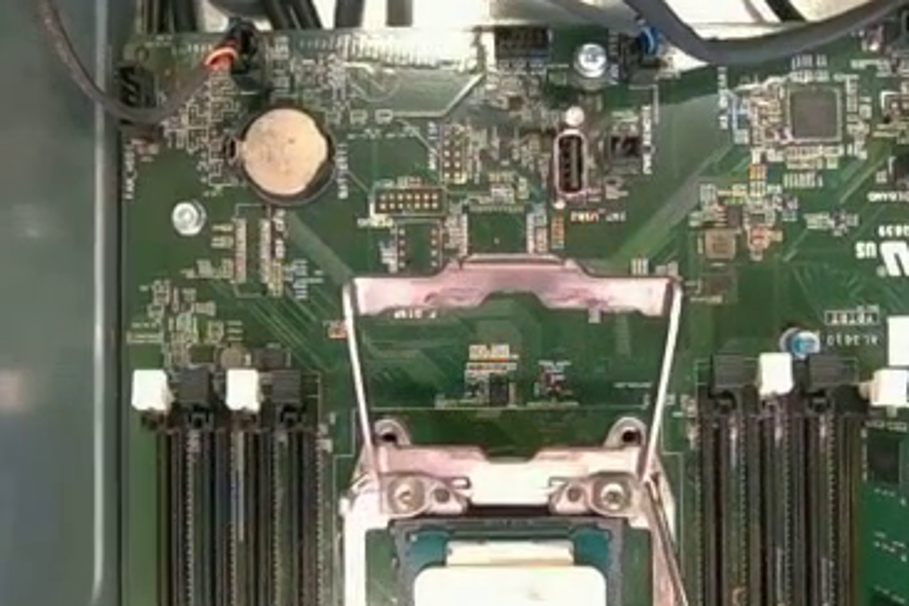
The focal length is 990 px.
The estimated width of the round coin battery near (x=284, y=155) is 0.8 in.
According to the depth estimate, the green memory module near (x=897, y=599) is 8.0 in from the camera.
